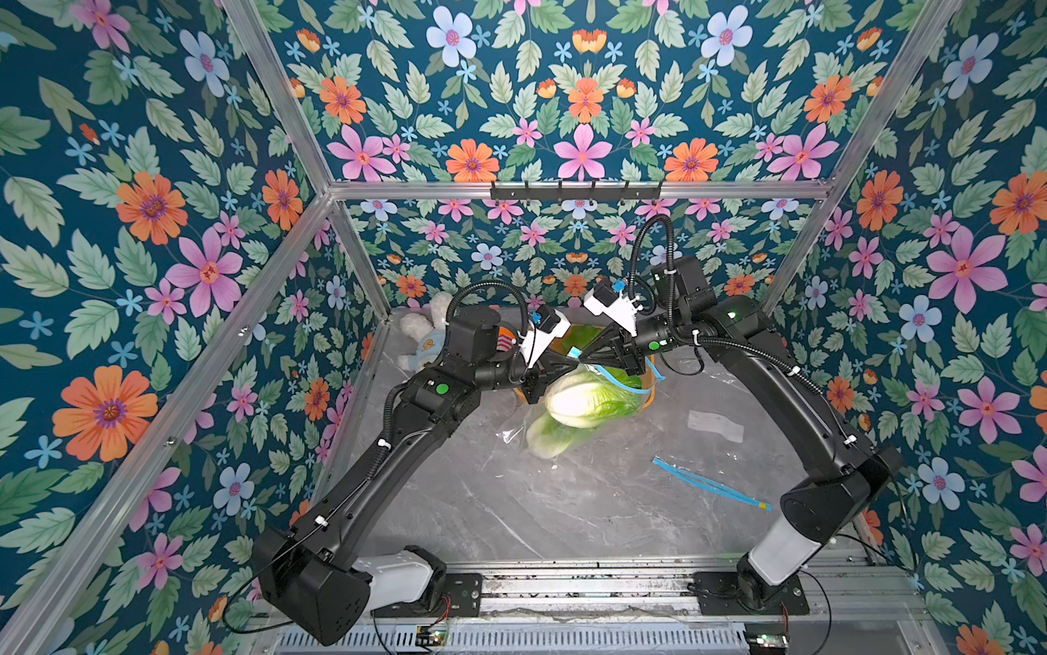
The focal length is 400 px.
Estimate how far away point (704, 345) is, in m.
0.515
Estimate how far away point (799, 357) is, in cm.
111.1
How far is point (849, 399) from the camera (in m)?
0.934
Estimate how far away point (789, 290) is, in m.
1.149
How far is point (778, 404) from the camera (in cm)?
47.2
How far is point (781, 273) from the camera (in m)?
1.139
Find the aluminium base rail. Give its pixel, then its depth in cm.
(894, 591), 76.7 cm
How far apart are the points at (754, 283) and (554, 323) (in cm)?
86.8
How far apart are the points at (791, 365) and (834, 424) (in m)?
0.078
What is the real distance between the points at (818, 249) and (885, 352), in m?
0.330
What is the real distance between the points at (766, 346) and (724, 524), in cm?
51.6
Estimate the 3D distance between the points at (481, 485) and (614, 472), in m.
0.300
